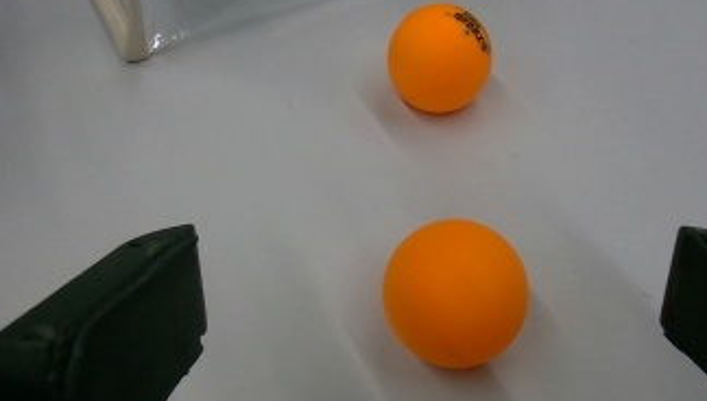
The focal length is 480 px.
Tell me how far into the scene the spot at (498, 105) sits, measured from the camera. 19.1 cm.
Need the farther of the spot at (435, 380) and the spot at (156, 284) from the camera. The spot at (435, 380).
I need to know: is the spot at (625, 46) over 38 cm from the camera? Nope.
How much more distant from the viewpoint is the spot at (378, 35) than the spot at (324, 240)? 5.8 cm.
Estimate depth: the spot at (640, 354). 13.3 cm.
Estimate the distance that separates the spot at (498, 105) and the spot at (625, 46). 7.4 cm.
